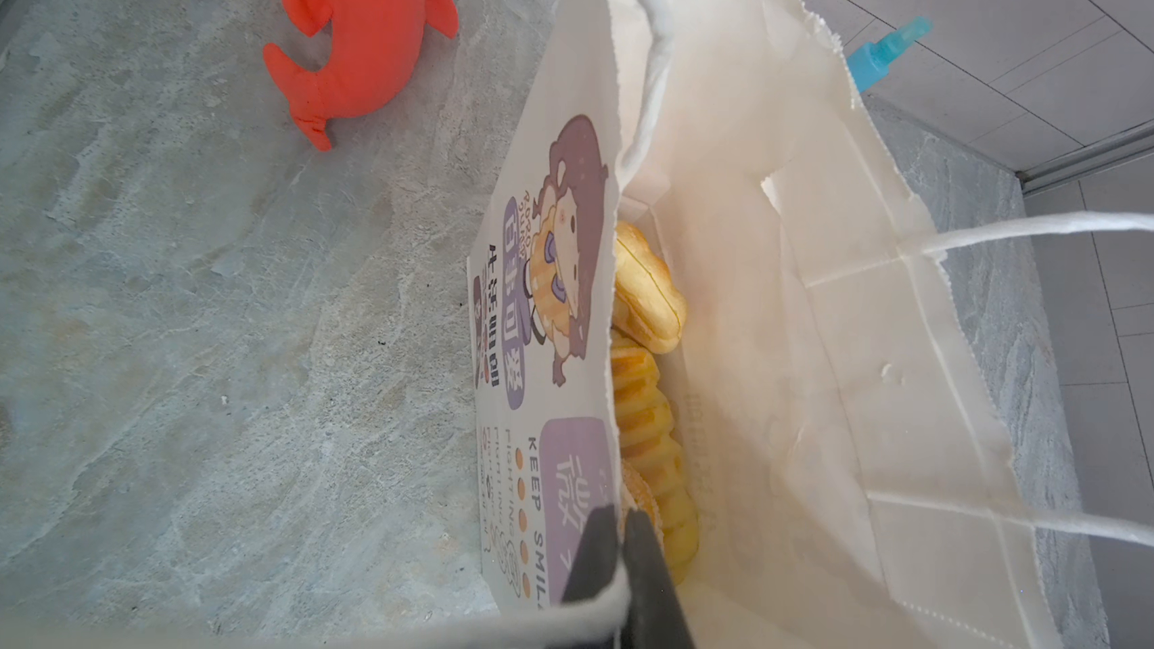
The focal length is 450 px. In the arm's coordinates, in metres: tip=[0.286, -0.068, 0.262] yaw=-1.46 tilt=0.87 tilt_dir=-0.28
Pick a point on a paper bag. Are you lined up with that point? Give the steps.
Paper bag: pixel (818, 541)
Going straight down, the gripper lands at: (551, 500)
Gap right in the image ≈ 0.131 m
Gap up in the image ≈ -0.027 m
Image right, in the arm's axes = (cos(yaw), sin(yaw)) = (cos(-1.46), sin(-1.46)) = (0.111, -0.994)
Image up, in the arm's axes = (-sin(yaw), cos(yaw)) = (0.994, 0.111)
Move = gap right × image right + gap up × image up = 0.131 × (0.111, -0.994) + (-0.027) × (0.994, 0.111) = (-0.012, -0.133) m
New position = tip + move = (0.286, -0.068) + (-0.012, -0.133) = (0.274, -0.201) m
Distance to move = √((-0.012)² + (-0.133)²) = 0.134 m
Lined up (within 0.02 m)? 0.134 ≥ 0.02, so no
